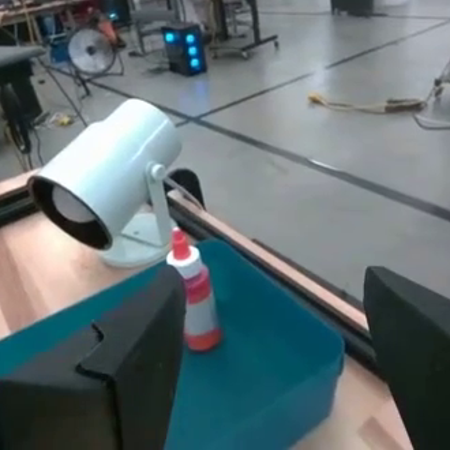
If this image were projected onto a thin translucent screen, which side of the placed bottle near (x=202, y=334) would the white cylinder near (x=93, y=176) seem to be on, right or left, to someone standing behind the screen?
right

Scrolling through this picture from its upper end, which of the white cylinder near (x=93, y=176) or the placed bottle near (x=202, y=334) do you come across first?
the white cylinder

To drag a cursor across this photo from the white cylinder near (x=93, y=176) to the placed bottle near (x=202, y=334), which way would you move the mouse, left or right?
right

